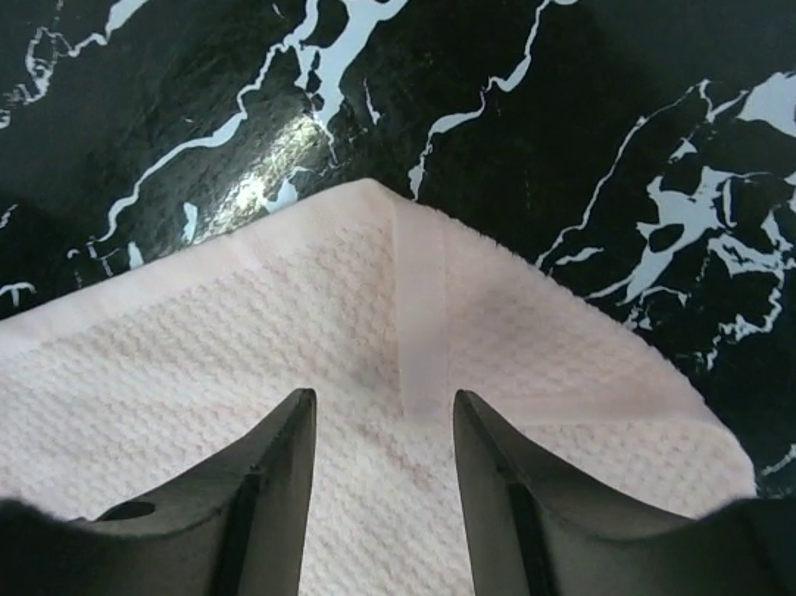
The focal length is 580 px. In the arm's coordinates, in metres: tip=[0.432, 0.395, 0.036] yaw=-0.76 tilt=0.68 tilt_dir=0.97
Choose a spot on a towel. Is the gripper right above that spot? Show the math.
Towel: at (359, 296)
Going straight down, the gripper lands at: (393, 379)
Offset right in the image ≈ -0.009 m
Offset up in the image ≈ 0.024 m
Image right, in the arm's axes = (cos(yaw), sin(yaw)) = (cos(-0.76), sin(-0.76)) = (0.725, -0.689)
Image up, in the arm's axes = (-sin(yaw), cos(yaw)) = (0.689, 0.725)
Move = offset right × image right + offset up × image up = -0.009 × (0.725, -0.689) + 0.024 × (0.689, 0.725) = (0.010, 0.024) m
New position = tip + move = (0.432, 0.395) + (0.010, 0.024) = (0.442, 0.419) m
Length of the move = √(0.010² + 0.024²) = 0.026 m
Lined up (within 0.02 m)? 0.026 ≥ 0.02, so no
